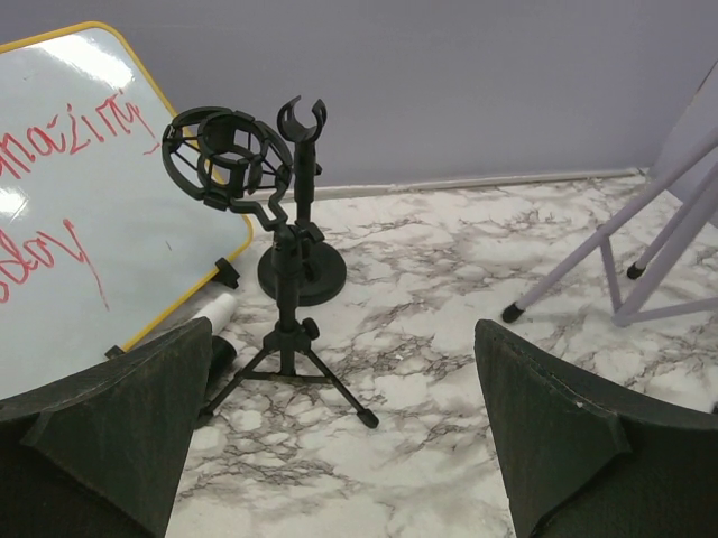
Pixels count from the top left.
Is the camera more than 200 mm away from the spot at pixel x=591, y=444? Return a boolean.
False
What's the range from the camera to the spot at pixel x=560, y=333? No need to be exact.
544 mm
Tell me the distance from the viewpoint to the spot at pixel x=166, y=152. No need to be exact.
316 mm
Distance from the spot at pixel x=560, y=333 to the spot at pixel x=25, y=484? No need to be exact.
564 mm
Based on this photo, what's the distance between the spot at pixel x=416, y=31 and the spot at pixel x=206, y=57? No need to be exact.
275 mm
